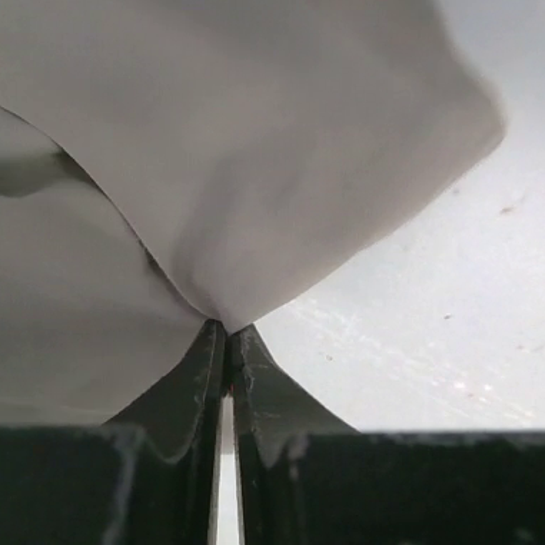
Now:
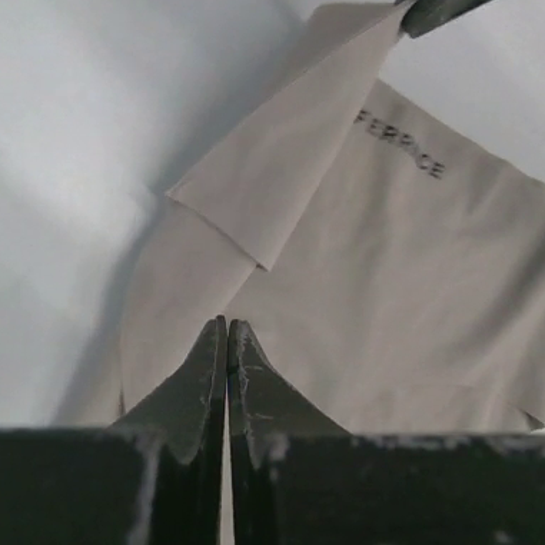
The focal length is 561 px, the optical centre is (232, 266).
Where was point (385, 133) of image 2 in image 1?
out of view
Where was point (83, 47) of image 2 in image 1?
out of view
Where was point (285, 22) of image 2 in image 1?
out of view
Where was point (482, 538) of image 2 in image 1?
on the gripper
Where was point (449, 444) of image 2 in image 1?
on the gripper
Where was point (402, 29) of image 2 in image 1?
moved
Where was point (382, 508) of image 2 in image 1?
on the gripper
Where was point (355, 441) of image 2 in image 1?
on the gripper
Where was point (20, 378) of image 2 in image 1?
out of view
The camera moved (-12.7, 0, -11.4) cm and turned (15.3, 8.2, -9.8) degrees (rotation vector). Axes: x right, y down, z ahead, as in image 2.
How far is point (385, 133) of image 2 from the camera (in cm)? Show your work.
Match in image 1: out of view, so can't triangulate
Depth ~ 25.8 cm
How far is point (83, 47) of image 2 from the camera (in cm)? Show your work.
Match in image 1: out of view, so can't triangulate
Depth ~ 21.2 cm
